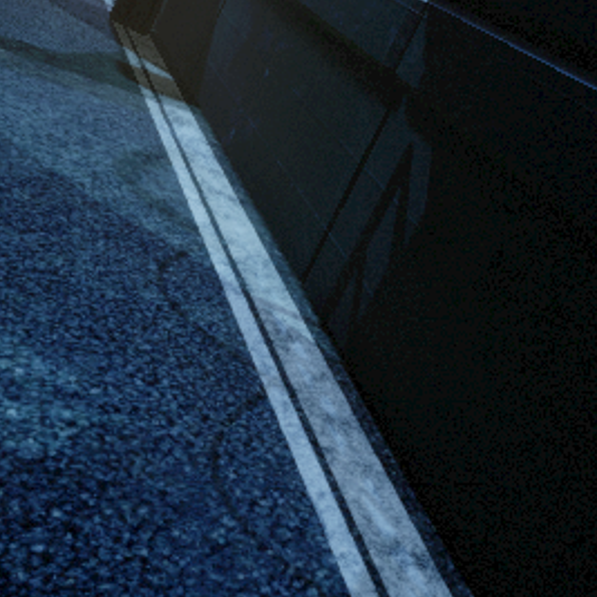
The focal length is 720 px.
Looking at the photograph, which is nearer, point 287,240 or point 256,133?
point 287,240

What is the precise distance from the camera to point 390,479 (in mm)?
5289

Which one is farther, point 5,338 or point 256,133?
point 256,133

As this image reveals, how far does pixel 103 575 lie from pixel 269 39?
723cm

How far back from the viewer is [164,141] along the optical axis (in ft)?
30.4

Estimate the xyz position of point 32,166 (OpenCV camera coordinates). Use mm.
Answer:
(-2424, -1293, 7160)

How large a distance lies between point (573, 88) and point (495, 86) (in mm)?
776

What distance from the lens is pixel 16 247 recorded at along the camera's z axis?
5.90m

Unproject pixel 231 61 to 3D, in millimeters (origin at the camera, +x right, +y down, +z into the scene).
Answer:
(-957, -3480, 10362)

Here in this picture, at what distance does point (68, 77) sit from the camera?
9.84 meters

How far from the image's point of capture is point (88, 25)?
12.7 m

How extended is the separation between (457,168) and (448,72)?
0.78m

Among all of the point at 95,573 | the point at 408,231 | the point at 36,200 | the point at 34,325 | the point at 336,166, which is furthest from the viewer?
the point at 336,166

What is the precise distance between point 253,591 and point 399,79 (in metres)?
4.07

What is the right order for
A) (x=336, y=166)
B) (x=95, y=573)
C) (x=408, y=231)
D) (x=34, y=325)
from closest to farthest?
(x=95, y=573) → (x=34, y=325) → (x=408, y=231) → (x=336, y=166)

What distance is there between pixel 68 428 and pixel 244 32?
7235mm

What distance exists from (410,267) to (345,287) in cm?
93

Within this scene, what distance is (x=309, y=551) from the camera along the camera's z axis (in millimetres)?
4443

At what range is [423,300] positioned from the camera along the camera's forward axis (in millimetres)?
5529

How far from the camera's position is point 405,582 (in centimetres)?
452

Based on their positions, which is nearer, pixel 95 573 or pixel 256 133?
pixel 95 573

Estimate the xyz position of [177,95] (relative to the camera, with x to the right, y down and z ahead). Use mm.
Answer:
(-1846, -3236, 11385)

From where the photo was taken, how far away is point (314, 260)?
722 centimetres
